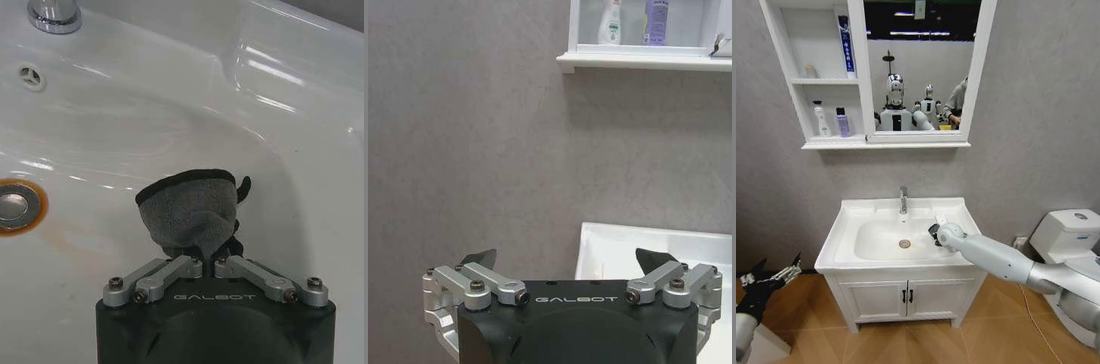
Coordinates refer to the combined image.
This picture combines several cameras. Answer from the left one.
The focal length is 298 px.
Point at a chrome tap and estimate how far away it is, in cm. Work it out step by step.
Location: (54, 16)
Opposite edges: (28, 17), (81, 17)
Size in pixels = 81 - 28 = 53 px
Real size ≈ 4.8 cm
Depth = focal length · real size / size in pixels = 298 · 4.8 / 53 = 27.0 cm
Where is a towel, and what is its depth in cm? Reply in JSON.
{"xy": [190, 213], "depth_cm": 19.2}
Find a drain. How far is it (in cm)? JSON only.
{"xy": [9, 207], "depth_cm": 30.7}
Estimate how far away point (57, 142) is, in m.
0.318
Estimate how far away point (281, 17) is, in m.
0.307
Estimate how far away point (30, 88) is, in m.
0.287
